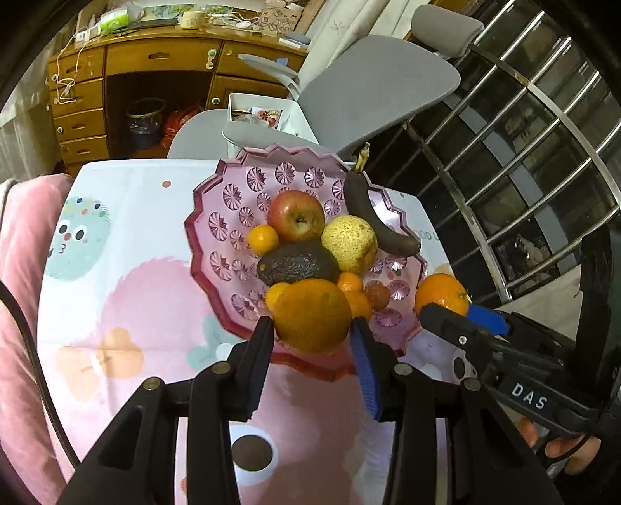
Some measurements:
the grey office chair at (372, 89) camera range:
46.8 cm
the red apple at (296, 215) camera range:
25.1 cm
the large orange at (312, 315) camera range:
10.6 cm
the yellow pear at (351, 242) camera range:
24.9 cm
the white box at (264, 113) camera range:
68.3 cm
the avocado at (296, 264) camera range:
22.8 cm
